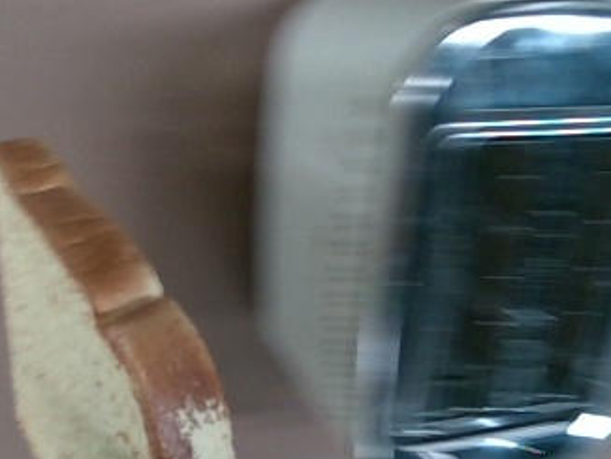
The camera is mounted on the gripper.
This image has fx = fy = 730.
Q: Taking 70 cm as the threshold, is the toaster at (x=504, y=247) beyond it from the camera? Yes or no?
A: no
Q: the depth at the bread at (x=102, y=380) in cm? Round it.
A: around 15 cm
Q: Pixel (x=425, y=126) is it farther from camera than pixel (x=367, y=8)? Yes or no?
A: no
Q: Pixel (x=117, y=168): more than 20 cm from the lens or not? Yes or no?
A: yes
